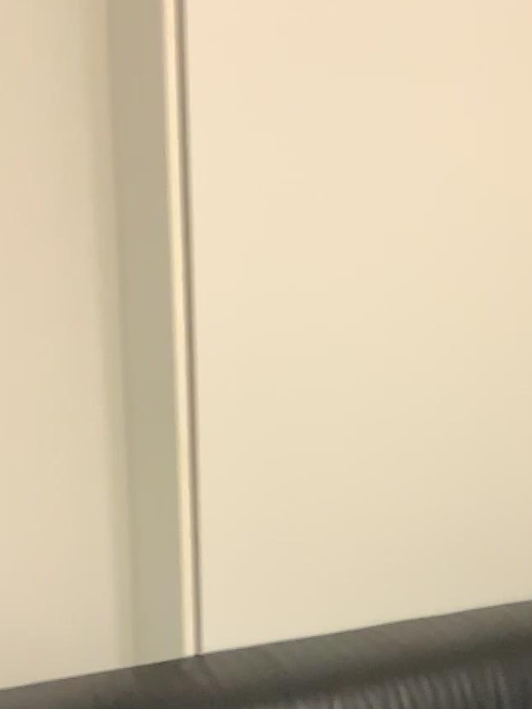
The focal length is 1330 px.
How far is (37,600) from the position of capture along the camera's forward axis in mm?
2207

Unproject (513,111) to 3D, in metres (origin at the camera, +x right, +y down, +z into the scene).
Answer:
(0.39, -0.38, 2.11)

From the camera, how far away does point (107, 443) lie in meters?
2.19

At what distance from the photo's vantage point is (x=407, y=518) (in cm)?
216

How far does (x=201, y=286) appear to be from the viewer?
195cm

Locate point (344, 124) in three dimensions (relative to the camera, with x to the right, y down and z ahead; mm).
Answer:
(117, -336, 2005)

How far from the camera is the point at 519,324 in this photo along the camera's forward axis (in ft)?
7.16

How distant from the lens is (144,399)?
2196 mm

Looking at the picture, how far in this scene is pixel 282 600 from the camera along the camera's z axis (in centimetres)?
209

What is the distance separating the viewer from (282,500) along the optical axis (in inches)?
81.3

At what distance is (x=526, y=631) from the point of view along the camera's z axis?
2106mm

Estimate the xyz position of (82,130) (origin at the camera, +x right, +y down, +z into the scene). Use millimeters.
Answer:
(-276, -335, 2096)
